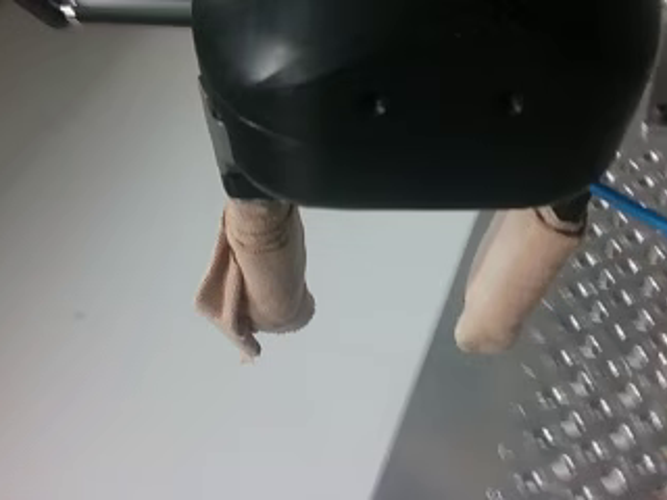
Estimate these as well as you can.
### farther from camera: the point at (136, 165) than the point at (549, 465)? Reply YES or NO.
YES

### Say the depth of the point at (149, 334).
Roughly 119.3 centimeters

### Tell me the distance from the viewpoint to the point at (136, 419).
Roughly 108.3 centimeters

### quick q: the point at (21, 194) under 260 centimeters from the cam? Reply YES or NO.
YES

### Looking at this photo, what's the depth of the point at (301, 390)?
Roughly 104.5 centimeters

